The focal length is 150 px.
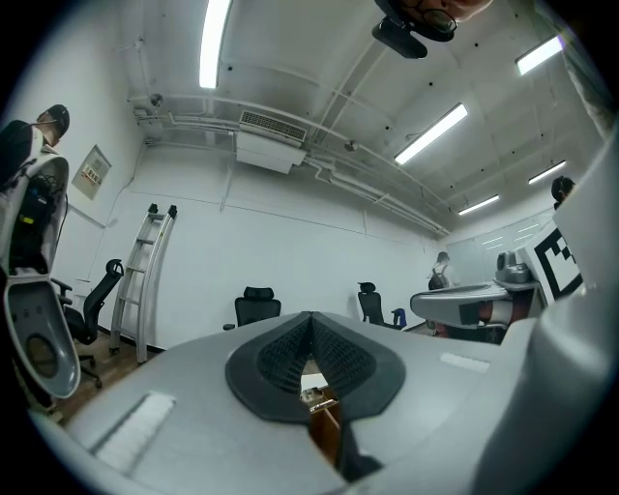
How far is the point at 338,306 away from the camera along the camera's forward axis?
2883 millimetres

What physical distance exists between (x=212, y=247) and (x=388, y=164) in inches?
184.61

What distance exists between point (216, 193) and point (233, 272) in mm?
1563

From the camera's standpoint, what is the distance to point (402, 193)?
14.670ft

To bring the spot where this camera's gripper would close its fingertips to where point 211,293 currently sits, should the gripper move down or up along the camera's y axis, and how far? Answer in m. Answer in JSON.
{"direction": "down", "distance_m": 0.726}

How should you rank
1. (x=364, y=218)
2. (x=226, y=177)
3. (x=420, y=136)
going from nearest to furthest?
(x=420, y=136)
(x=226, y=177)
(x=364, y=218)

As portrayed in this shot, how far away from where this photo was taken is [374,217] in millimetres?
4089

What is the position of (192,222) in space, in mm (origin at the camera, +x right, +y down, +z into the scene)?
(-2126, -403, 2160)

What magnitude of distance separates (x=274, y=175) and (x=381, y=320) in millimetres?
3730

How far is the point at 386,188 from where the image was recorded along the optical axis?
411.1 centimetres

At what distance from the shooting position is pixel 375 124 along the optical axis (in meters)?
2.488

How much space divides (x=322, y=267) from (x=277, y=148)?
8.010 feet

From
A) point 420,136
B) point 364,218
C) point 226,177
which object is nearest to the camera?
point 420,136

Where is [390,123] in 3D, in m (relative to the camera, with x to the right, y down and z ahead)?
(1.681, -2.663, 2.408)

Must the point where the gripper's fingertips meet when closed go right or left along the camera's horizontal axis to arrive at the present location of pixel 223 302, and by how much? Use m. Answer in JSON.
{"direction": "left", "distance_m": 1.452}

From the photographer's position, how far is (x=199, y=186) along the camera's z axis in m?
2.341

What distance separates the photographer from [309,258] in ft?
9.514

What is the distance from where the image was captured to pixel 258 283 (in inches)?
94.31

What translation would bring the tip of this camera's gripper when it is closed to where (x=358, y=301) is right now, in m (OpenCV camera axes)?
(1.017, 1.205, 2.995)

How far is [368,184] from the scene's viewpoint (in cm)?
387.4

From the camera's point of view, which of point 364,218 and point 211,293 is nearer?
point 211,293

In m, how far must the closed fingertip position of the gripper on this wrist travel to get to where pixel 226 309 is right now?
2.607

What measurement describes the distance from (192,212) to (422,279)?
667.2 cm

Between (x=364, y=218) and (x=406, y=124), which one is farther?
(x=364, y=218)

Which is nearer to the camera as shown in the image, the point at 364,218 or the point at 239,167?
the point at 239,167

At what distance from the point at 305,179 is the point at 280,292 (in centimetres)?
266.8

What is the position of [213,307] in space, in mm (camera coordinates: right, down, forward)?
(-1600, 1007, 1986)
